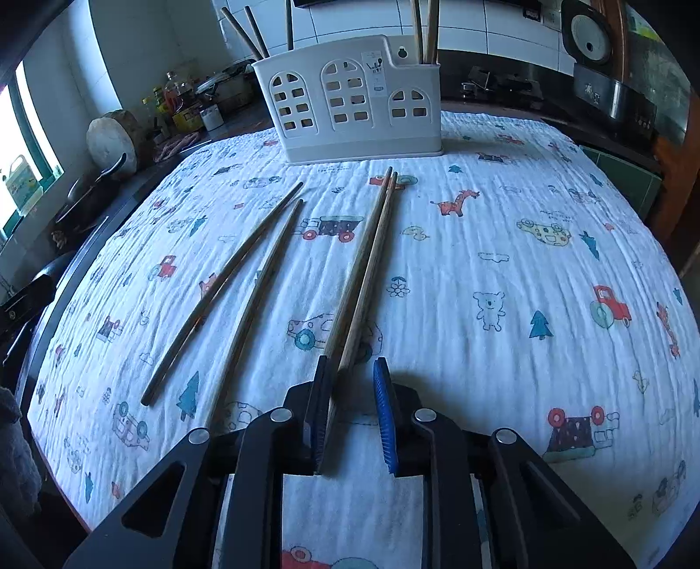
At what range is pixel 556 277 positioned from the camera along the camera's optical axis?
14.2 centimetres

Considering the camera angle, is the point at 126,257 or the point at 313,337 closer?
the point at 313,337

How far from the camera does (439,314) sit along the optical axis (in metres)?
0.145

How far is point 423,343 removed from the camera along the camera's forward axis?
13.7cm

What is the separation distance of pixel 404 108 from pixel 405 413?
0.900 feet

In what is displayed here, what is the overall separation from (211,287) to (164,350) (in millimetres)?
62

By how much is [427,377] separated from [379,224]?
4.53 inches

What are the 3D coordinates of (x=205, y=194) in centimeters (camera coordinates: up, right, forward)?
(14.1, -19.7, 31.2)

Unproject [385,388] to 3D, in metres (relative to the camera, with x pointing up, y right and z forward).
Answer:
(-0.032, 0.013, 0.093)

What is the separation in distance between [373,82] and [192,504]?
31.1cm

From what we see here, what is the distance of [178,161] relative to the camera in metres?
0.646

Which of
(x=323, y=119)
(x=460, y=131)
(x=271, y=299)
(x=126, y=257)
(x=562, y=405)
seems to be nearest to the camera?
(x=562, y=405)

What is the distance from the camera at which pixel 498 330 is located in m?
0.132

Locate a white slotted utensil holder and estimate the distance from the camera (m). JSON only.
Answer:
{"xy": [350, 105], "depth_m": 0.227}

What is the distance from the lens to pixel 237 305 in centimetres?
17.6

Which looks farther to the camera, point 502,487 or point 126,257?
point 126,257

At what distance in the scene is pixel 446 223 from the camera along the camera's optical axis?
18.7cm

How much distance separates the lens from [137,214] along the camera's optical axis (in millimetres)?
365
